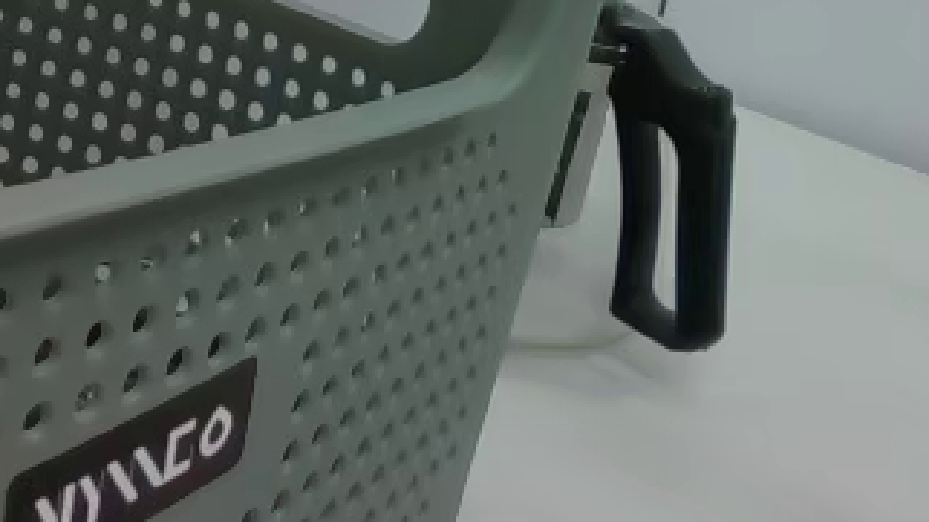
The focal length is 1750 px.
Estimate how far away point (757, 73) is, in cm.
102.8
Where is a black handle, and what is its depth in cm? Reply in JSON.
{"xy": [667, 96], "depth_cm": 58.6}
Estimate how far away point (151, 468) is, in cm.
28.5
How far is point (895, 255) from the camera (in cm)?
81.3
